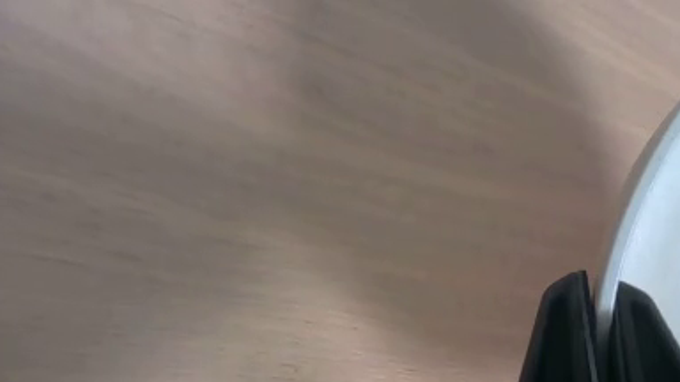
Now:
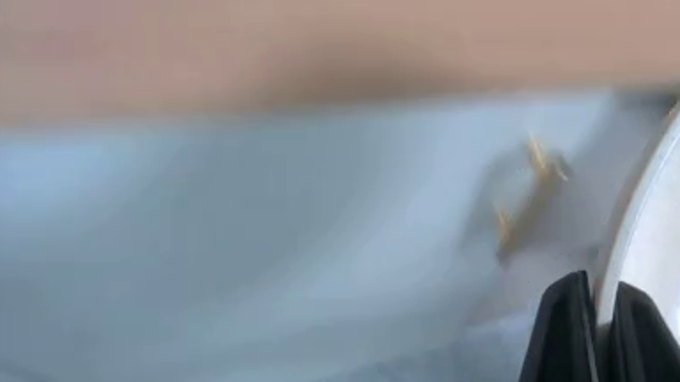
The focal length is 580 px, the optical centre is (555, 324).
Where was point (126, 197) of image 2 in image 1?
out of view
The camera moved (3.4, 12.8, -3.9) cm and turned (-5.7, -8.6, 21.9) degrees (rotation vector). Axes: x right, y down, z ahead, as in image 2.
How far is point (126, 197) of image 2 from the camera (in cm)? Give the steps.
In image 1: out of view, so can't triangulate
Depth ~ 21.6 cm
